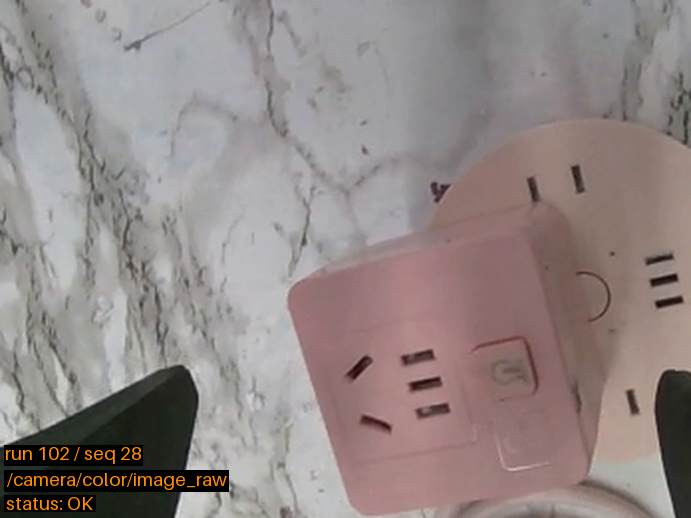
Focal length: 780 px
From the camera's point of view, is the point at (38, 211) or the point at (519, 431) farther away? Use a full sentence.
Ranking the point at (519, 431) and the point at (38, 211) by depth, the farther comes out as the point at (38, 211).
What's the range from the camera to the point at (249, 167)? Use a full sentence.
Measured from the camera, the point at (249, 167) is 27.8 cm away.
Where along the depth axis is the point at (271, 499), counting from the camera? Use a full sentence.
In camera coordinates, the point at (271, 499) has a depth of 29.7 cm.
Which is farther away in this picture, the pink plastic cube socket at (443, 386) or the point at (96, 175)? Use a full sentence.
Between the pink plastic cube socket at (443, 386) and the point at (96, 175), the greater distance from the camera belongs to the point at (96, 175).
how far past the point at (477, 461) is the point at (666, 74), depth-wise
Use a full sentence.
The distance from the camera to the point at (666, 74) exceeds that to the point at (477, 461) by 5.4 cm.
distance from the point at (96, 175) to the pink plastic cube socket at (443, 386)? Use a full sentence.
The segment joining the point at (96, 175) and the pink plastic cube socket at (443, 386) has a length of 18.1 cm.
